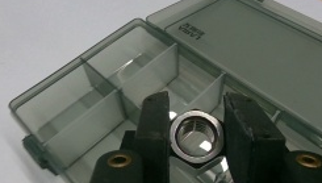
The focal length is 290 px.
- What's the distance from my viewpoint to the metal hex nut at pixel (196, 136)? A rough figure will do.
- 0.10 m
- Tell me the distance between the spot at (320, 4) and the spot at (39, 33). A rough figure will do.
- 0.32 m
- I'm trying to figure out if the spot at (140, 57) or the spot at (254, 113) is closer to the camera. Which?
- the spot at (254, 113)
